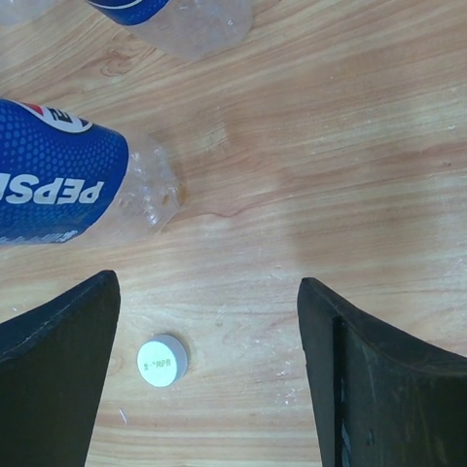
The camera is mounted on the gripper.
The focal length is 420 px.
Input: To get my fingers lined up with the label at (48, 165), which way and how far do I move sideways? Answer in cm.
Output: 5.9 cm to the left
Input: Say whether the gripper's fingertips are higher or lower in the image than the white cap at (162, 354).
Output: higher
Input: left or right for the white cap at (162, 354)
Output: left
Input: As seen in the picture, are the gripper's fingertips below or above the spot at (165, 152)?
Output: below
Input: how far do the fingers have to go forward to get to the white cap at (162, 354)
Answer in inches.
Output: 0.9 in
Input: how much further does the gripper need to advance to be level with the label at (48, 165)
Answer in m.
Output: 0.036 m
